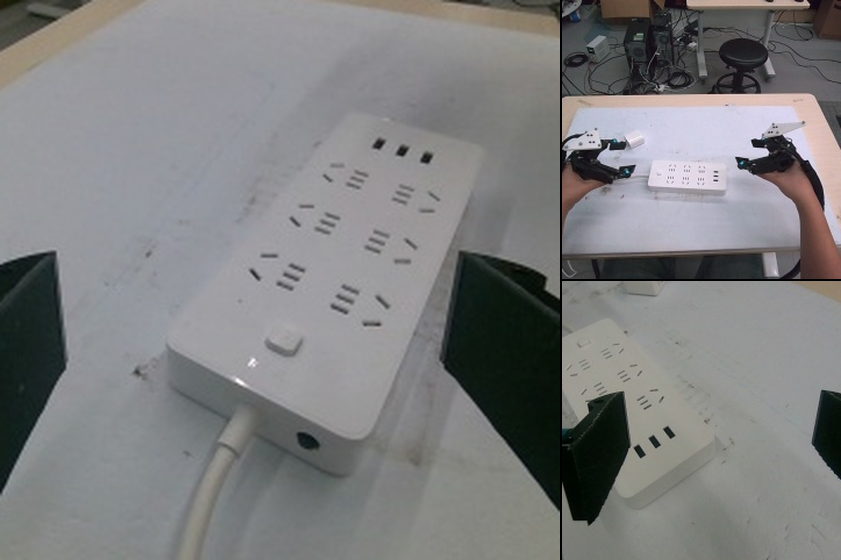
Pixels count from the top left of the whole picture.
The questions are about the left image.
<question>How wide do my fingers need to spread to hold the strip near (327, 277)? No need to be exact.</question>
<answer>Approx. 9 cm</answer>
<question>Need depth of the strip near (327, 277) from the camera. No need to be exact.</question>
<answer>Approx. 23 cm</answer>
